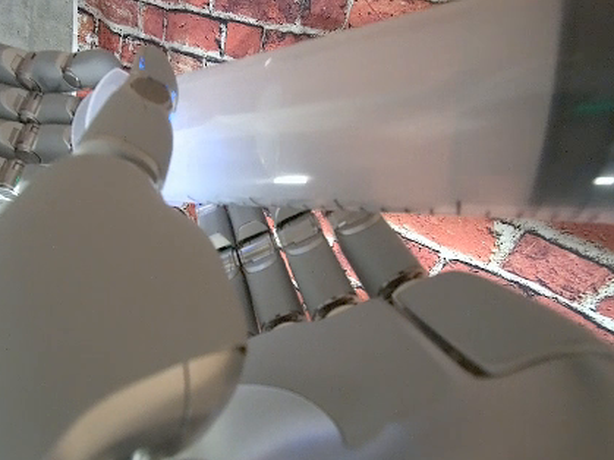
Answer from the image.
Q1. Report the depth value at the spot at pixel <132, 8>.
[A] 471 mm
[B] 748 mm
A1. B

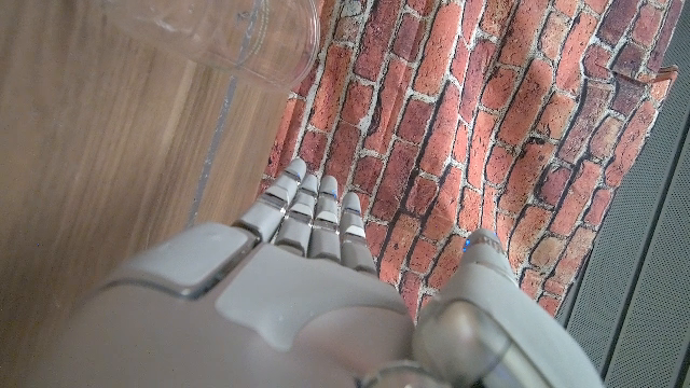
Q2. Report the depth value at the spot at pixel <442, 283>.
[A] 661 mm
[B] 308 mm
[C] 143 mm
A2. A

